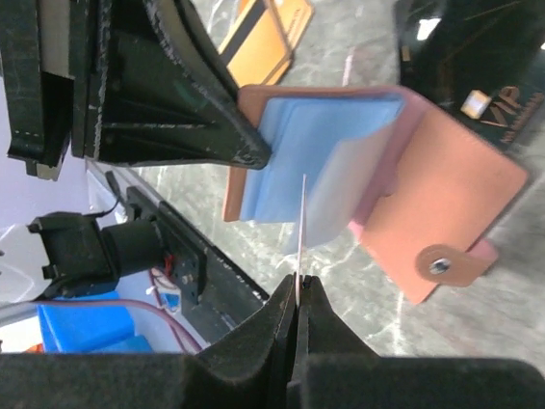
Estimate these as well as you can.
<question>Up or down: where is the card holder at x=442, y=183 in the image relative to the dark glossy card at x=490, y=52?
a. down
b. up</question>
<answer>a</answer>
<question>which way do i move the gripper sideways to line up with the dark glossy card?
a. right
b. left</question>
<answer>a</answer>
<question>gripper close to the card holder at x=442, y=183: should it move right or left to line up?
a. right
b. left</question>
<answer>a</answer>
